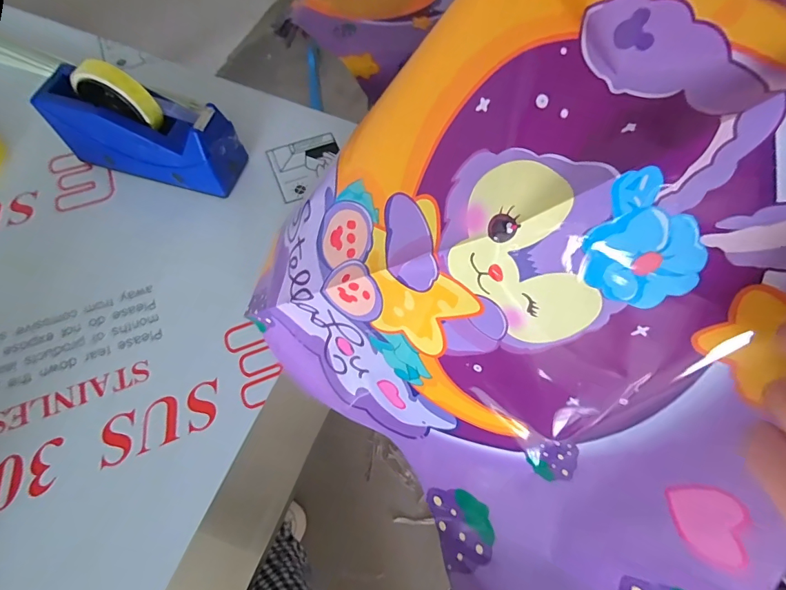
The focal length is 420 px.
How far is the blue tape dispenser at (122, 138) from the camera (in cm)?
48.1
